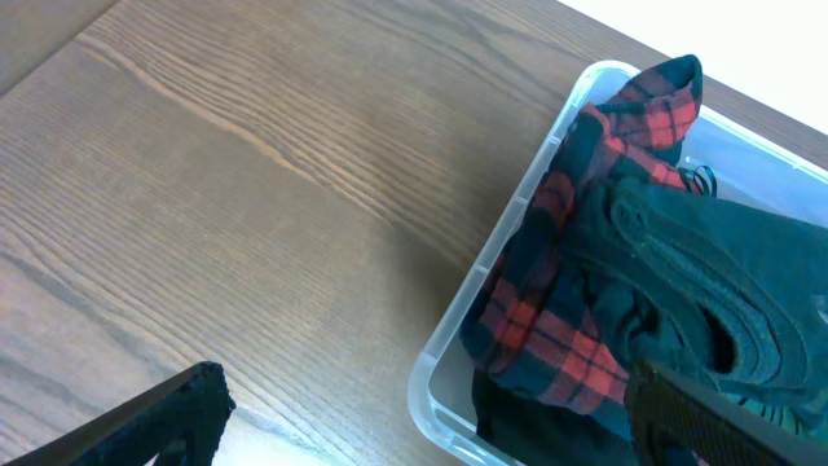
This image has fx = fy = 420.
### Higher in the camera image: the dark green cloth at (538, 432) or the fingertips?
The fingertips.

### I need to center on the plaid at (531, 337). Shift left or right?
Right.

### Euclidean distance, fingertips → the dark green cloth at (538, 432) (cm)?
19 cm.

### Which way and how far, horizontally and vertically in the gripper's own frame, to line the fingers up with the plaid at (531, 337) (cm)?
Right: 7 cm, then down: 9 cm.

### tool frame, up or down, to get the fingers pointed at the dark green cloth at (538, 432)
Down.

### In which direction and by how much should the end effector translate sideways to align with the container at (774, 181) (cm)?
Right: 25 cm.

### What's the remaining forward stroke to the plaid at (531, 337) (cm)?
12 cm.

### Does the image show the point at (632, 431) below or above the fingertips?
Below.

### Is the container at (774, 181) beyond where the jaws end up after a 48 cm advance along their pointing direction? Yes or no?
No.

